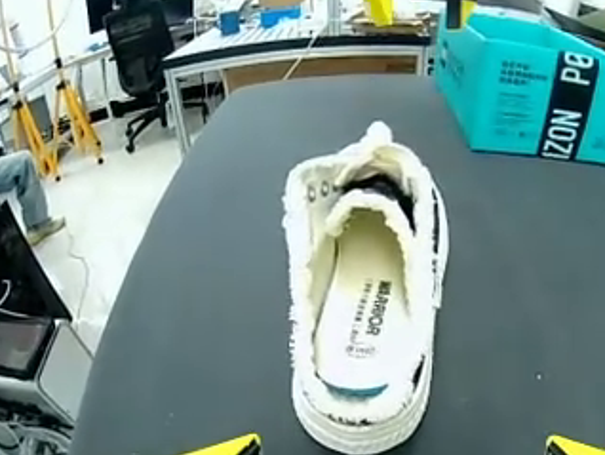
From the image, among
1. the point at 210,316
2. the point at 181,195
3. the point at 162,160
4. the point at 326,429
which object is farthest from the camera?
the point at 162,160

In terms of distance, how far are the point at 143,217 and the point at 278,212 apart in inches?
69.15

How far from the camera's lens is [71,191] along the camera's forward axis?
94.33 inches

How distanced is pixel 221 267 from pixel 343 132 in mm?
278

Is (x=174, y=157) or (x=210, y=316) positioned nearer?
(x=210, y=316)

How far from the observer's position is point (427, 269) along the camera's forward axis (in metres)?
0.20

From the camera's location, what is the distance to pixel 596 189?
38.1 cm

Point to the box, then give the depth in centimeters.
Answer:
(541, 84), 38.7 centimeters

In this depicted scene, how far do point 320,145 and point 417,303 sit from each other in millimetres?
332

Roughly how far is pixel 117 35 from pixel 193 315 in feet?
8.57

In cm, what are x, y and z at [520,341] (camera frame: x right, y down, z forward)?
(14.5, 7.5, 23.1)

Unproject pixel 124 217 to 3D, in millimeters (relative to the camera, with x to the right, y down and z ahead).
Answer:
(-953, -79, 1988)

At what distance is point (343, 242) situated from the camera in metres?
0.29

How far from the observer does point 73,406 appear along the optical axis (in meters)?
0.91

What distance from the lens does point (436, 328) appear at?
0.25 metres

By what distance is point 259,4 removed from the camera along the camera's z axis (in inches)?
67.43

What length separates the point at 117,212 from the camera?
2.05m

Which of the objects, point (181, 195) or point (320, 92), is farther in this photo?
point (320, 92)
